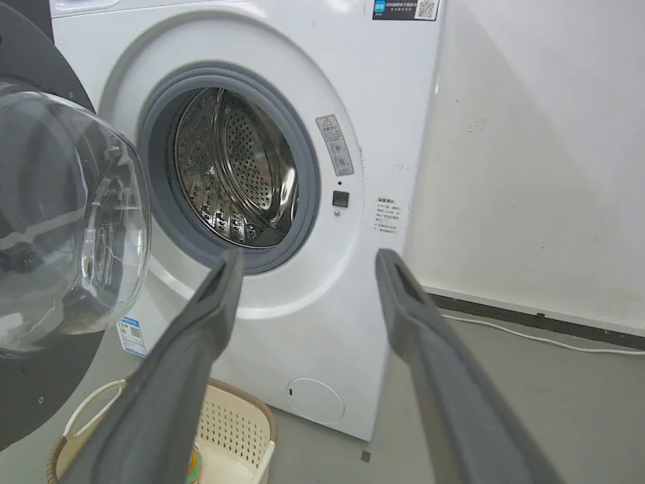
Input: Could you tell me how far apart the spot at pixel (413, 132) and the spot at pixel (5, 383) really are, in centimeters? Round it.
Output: 49 cm
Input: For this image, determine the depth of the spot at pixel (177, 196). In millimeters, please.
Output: 628 mm
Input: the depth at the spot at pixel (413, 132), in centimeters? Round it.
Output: 38 cm
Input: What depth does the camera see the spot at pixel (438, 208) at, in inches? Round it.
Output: 37 in
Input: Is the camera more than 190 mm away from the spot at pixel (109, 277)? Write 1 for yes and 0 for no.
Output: 1
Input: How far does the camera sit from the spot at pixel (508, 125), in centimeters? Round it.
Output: 81 cm
